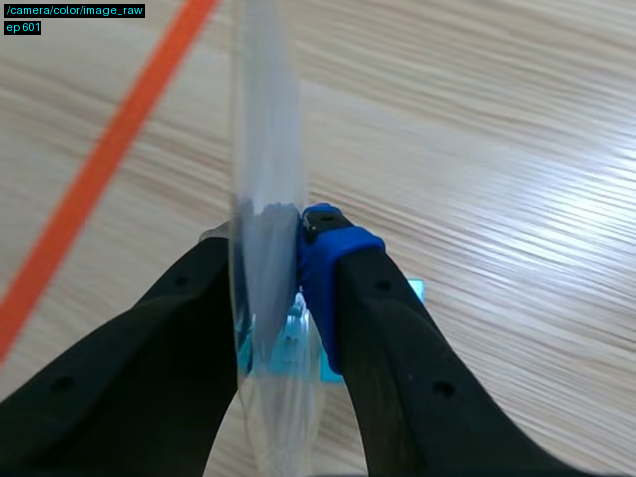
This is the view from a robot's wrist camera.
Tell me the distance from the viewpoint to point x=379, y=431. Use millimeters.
78

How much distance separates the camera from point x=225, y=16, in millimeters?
297

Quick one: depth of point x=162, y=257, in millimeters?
264

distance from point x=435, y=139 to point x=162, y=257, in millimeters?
148

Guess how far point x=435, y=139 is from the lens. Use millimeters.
253

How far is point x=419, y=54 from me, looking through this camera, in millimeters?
267

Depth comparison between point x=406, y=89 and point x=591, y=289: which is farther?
point x=406, y=89

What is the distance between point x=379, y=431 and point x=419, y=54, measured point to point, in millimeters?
231

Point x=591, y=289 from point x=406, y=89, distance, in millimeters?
131

